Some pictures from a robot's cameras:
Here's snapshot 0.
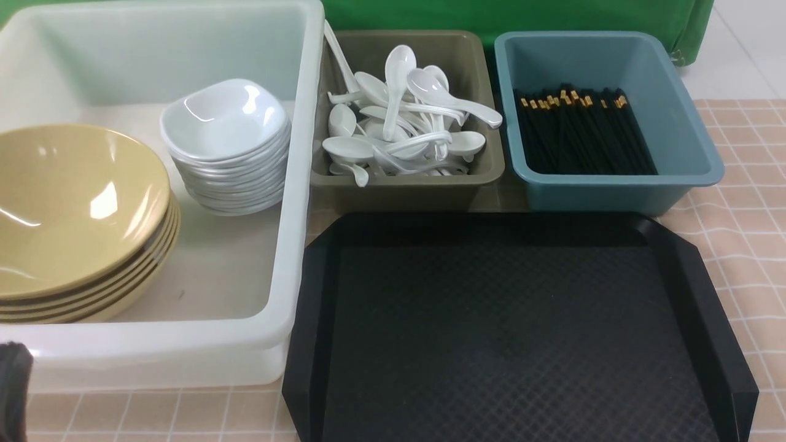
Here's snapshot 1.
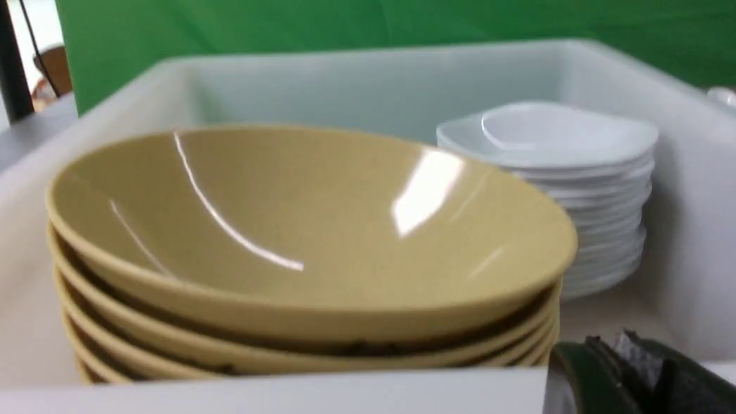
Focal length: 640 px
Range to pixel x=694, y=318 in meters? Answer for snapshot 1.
0.381 m.

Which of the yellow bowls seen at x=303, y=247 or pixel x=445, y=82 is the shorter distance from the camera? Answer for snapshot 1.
The yellow bowls seen at x=303, y=247.

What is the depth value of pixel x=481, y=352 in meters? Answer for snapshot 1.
0.211 m.

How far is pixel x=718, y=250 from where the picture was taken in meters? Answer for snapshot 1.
0.360 m.

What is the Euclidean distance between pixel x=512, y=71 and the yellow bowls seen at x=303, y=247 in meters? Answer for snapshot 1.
0.323 m.

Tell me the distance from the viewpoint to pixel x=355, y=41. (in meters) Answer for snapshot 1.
0.631 m.

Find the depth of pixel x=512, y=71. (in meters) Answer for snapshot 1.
0.592 m.

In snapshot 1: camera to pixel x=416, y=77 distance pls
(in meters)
0.594 m.

